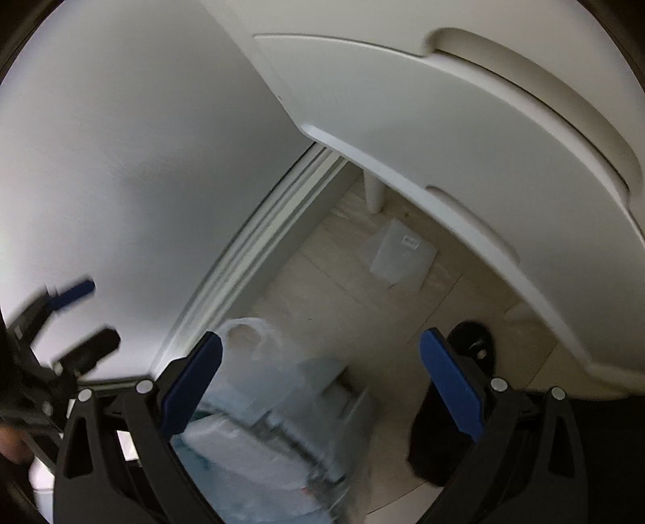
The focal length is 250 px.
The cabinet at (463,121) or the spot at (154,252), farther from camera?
the spot at (154,252)
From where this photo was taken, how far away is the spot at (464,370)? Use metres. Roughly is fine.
0.08 m
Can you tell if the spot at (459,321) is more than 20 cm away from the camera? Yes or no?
yes
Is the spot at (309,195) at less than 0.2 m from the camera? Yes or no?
no
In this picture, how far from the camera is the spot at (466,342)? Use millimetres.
359 mm
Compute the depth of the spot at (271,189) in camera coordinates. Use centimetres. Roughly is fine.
46 cm
